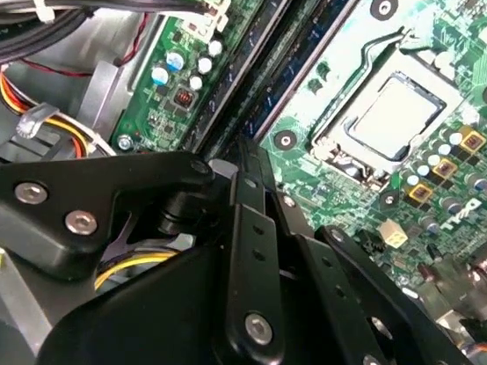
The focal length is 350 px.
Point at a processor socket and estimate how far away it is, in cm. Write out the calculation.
Location: (390, 116)
Edges: (353, 161), (429, 68)
Apparent size = √((429 − 353)² + (161 − 68)²) = 120 px
Physical size ≈ 5.6 cm
Distance = focal length × physical size / apparent size = 350 × 5.6 / 120 = 16.3 cm
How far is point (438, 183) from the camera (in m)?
0.20
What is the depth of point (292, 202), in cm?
13.3
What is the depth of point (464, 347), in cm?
21.7
